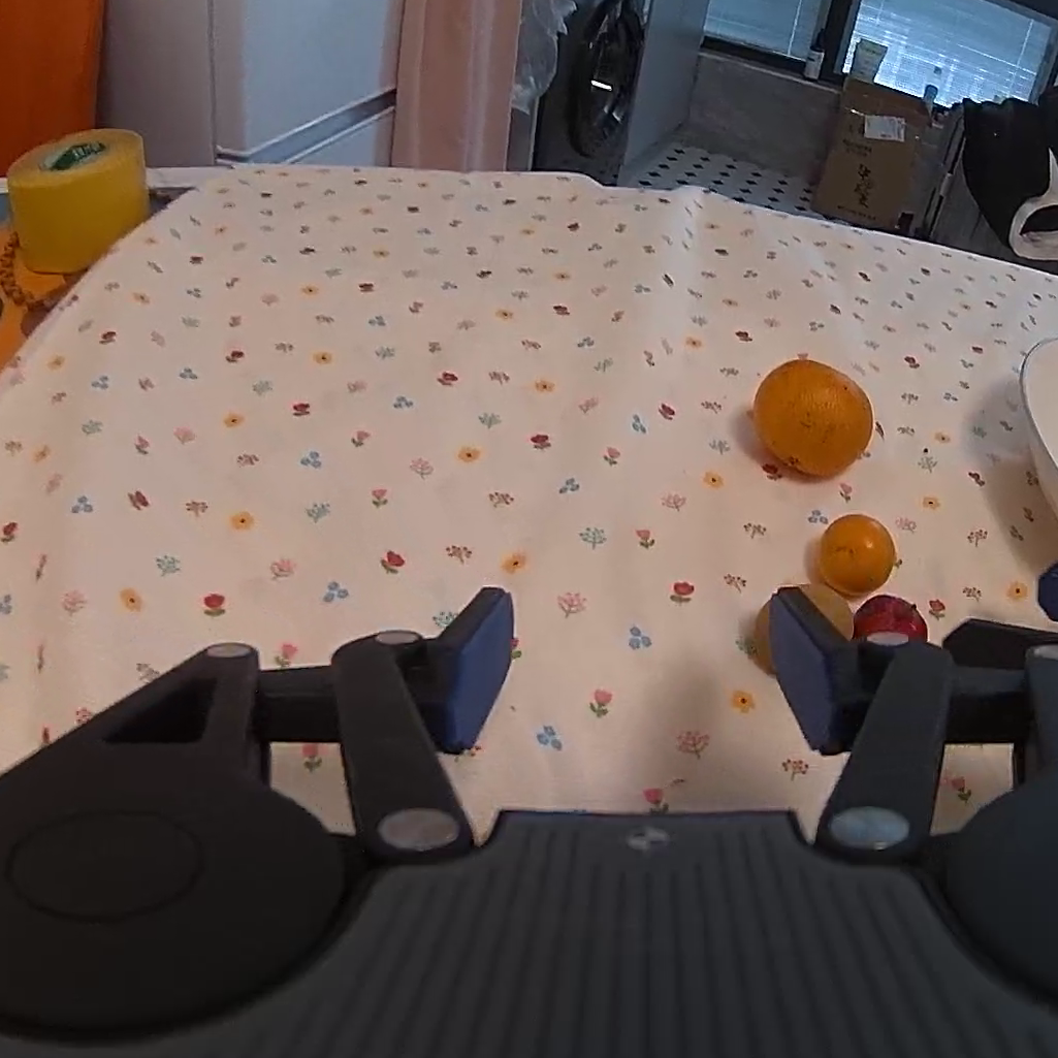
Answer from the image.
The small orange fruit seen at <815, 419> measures 0.045 m across.
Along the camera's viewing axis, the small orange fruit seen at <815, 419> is 0.263 m out.
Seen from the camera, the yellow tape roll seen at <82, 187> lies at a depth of 0.290 m.
